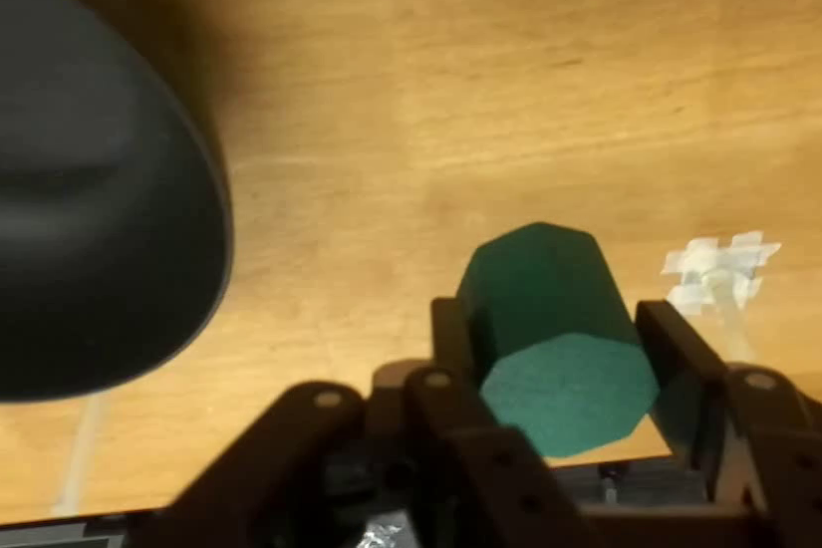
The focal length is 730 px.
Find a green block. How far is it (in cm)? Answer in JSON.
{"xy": [570, 382], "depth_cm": 14.3}
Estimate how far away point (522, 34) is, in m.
0.242
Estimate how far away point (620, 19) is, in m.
0.241
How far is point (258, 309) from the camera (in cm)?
32.7
